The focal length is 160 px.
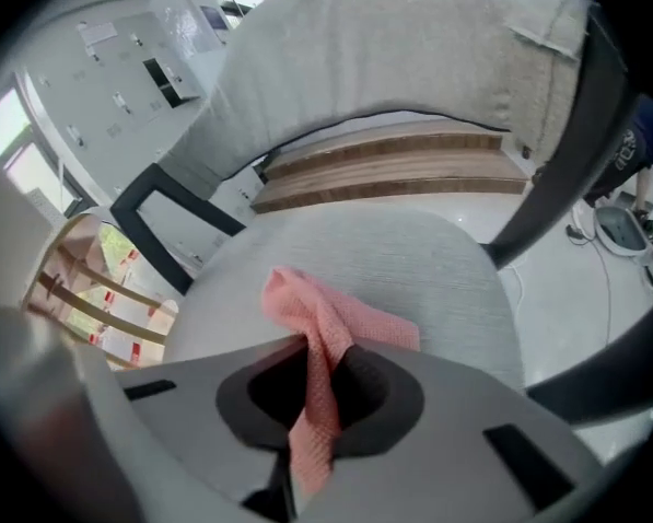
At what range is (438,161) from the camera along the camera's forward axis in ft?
2.262

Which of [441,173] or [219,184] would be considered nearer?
[219,184]

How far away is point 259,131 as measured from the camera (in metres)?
0.216

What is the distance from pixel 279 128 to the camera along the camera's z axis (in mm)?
216

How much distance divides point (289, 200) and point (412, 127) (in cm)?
96.5

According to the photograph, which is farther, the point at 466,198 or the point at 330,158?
the point at 330,158

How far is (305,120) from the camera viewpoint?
206 millimetres

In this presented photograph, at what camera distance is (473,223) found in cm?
55.5

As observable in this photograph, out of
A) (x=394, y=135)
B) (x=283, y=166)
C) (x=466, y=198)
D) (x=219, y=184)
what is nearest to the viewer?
(x=219, y=184)

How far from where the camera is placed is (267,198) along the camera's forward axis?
3.626 ft

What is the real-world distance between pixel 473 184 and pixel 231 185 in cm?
144.7

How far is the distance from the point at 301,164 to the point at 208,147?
1041 mm

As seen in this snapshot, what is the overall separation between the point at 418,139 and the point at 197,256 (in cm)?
148.0

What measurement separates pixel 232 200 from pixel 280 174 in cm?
44.8

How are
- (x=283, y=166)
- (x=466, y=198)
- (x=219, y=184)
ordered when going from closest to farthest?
(x=219, y=184), (x=466, y=198), (x=283, y=166)

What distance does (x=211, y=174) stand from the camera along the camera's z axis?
0.237 m

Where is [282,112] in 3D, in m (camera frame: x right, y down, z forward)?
(-0.068, -0.230, 0.195)

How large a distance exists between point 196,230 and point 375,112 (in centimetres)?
106.2

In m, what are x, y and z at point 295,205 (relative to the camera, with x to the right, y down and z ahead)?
(-0.201, -0.369, 1.035)

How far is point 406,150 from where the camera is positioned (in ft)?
2.709

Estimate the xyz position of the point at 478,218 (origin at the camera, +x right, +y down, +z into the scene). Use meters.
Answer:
(0.665, -0.181, 0.556)

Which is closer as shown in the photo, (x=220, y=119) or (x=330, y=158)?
(x=220, y=119)

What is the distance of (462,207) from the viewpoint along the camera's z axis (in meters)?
0.611
